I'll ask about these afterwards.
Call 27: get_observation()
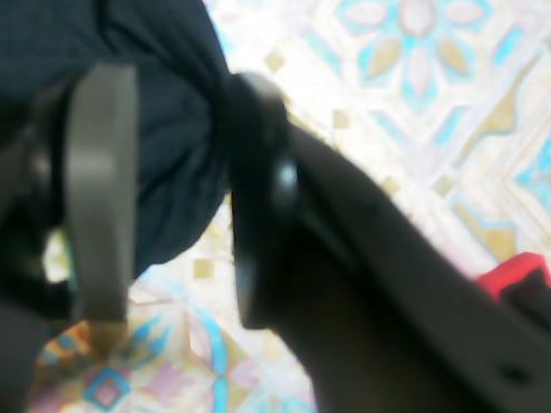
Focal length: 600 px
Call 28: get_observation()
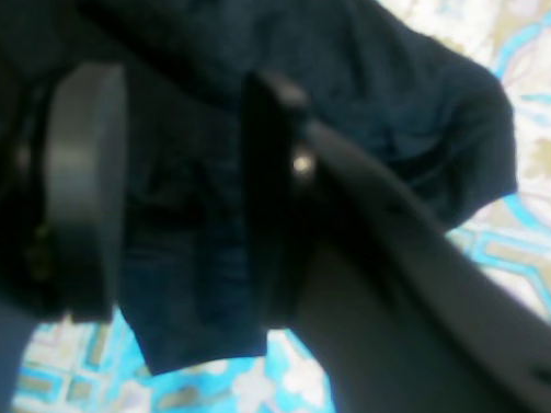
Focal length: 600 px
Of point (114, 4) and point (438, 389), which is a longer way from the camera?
point (114, 4)
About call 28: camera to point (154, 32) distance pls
~6.5 inches
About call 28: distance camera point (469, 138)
~8.1 inches
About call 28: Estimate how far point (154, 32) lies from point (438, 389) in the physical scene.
~5.1 inches
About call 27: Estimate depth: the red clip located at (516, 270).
~10.5 inches
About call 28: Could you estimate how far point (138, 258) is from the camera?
~7.1 inches
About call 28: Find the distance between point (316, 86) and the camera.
~7.5 inches
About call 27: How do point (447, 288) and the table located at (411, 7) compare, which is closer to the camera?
point (447, 288)
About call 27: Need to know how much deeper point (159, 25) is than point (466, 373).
~4.5 inches
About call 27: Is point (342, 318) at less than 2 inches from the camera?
no
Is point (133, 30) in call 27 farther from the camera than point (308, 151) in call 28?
yes
